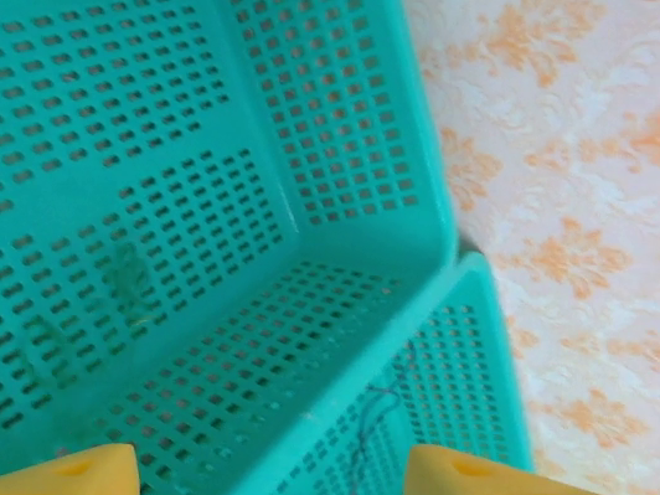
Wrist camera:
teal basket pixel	(x=468, y=361)
